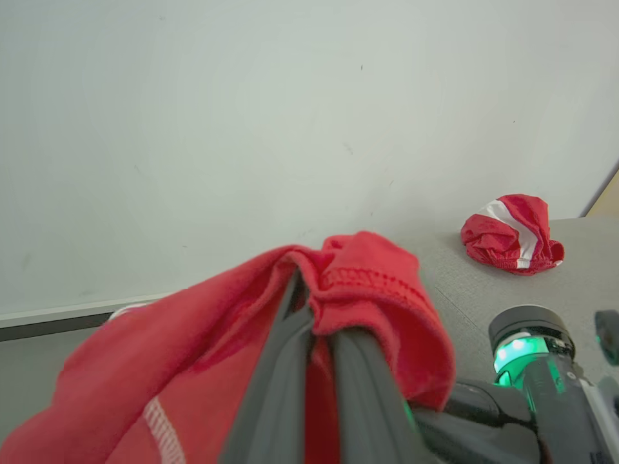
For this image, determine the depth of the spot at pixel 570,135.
42.3 in
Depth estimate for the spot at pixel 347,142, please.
28.5 in
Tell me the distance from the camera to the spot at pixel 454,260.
22.5 in
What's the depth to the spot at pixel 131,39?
18.5 in
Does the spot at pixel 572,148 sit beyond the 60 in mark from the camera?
no
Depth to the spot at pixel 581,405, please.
4.6 in
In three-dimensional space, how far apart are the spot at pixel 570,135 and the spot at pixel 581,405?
51.7 in
